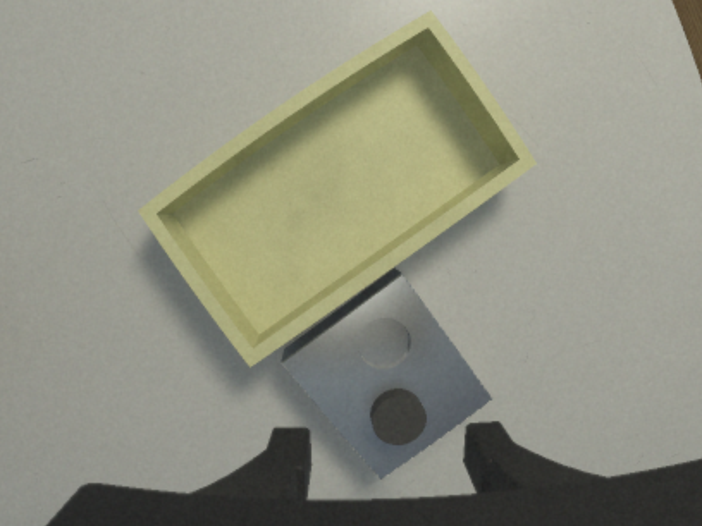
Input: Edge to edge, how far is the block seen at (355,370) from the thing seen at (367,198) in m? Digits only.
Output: 0.005
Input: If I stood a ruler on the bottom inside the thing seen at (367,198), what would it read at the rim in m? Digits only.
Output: 0.022
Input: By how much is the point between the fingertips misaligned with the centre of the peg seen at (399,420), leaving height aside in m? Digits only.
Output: 0.018
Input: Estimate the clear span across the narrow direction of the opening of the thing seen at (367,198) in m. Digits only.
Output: 0.060
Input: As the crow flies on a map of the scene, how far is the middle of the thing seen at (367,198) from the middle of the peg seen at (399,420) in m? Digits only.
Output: 0.090
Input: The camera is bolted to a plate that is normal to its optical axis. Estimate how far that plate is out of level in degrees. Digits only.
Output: 7
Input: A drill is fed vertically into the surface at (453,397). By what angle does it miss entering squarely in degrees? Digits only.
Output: 0
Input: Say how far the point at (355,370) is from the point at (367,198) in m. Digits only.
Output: 0.067
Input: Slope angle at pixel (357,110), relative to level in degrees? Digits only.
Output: 0
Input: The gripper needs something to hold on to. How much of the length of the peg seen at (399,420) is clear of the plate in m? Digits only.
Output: 0.008
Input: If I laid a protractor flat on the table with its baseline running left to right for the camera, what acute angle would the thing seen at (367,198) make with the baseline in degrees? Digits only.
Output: 35
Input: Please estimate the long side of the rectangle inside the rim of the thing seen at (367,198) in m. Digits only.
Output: 0.120
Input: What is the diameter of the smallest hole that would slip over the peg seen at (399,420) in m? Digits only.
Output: 0.021
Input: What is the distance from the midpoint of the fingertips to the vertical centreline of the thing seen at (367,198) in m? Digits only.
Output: 0.075
